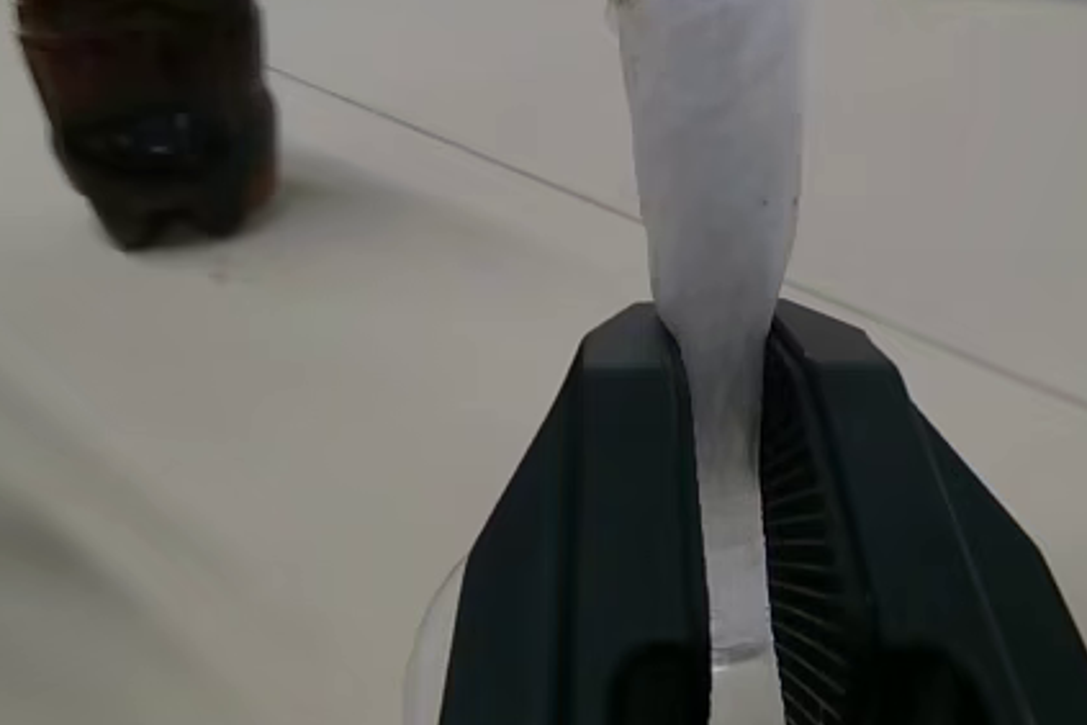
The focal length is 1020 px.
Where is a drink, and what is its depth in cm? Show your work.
Position in the image: (142, 42)
Endpoints: (45, 106), (264, 73)
Span in pixels = √((264 - 45)² + (106 - 73)²) = 221 px
Actual span ≈ 6.0 cm
Depth = focal length · actual span / span in pixels = 1020 · 6.0 / 221 = 27.7 cm
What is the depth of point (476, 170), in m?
0.36
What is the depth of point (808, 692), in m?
0.07
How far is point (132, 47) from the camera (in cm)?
28.1
